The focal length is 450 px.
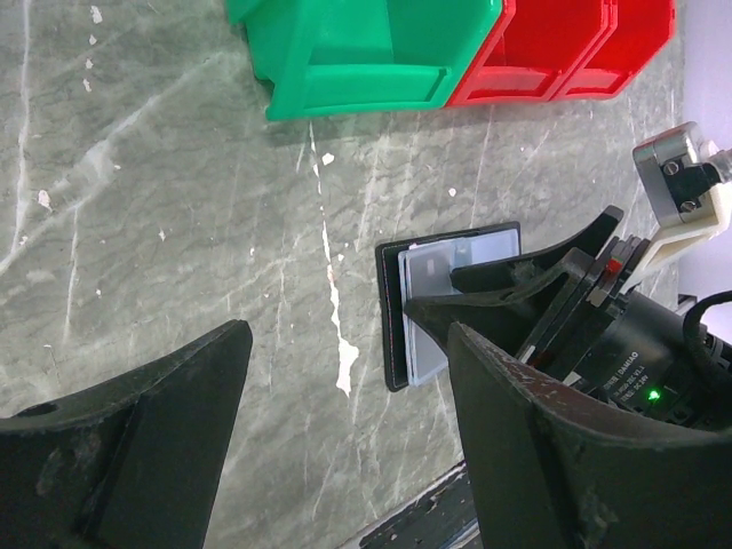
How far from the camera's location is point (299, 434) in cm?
27.6

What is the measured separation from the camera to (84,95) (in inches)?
7.54

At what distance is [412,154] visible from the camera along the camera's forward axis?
12.22 inches

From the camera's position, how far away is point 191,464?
0.342ft

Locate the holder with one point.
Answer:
[394,331]

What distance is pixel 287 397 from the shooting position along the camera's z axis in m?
0.27

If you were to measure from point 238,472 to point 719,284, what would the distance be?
28.99 inches

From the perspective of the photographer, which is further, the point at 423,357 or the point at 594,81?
the point at 594,81

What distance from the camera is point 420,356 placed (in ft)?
1.06

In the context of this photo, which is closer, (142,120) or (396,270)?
(142,120)

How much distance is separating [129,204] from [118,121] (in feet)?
0.12

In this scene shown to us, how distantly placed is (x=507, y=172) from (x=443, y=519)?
0.29 meters

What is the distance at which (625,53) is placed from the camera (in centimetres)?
39.2

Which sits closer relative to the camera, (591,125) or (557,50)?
(557,50)

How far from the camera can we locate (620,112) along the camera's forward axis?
494 millimetres

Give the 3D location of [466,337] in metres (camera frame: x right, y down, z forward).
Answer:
(0.030, 0.018, 0.135)

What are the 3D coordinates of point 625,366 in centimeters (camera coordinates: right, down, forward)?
(13.3, 4.6, 22.7)

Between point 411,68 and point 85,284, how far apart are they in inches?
7.71
